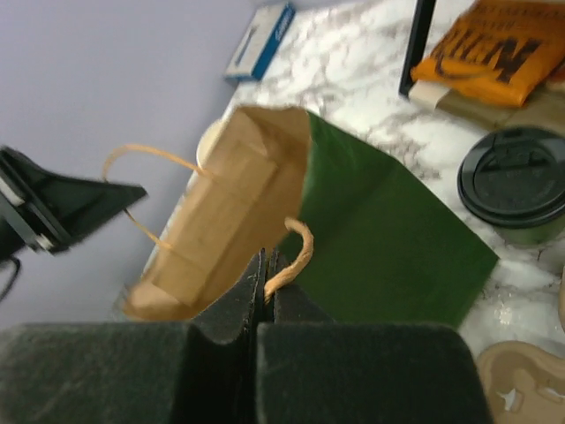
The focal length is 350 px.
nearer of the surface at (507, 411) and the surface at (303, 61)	the surface at (507, 411)
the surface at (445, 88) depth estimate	451 millimetres
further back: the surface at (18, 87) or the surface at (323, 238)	the surface at (18, 87)
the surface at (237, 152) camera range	302 millimetres
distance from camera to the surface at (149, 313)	284 millimetres
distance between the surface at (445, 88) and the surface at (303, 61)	360 millimetres
